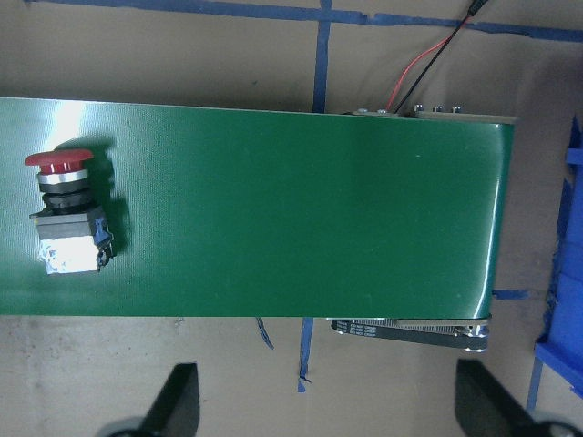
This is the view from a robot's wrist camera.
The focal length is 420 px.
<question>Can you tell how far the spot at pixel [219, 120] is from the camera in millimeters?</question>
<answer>287 mm</answer>
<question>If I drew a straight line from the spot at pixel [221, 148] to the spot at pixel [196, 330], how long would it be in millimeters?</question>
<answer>185 mm</answer>
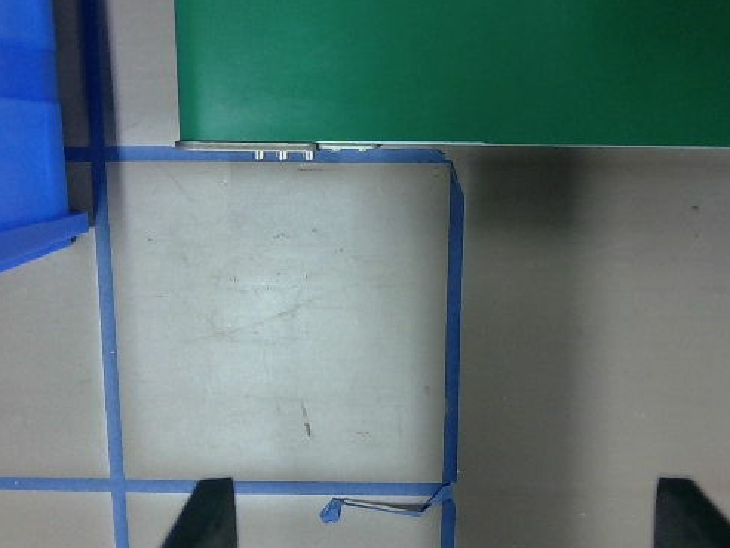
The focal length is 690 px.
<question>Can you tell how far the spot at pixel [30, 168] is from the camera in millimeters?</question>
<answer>418 mm</answer>
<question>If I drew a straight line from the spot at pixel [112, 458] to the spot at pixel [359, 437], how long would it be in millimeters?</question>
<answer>179 mm</answer>
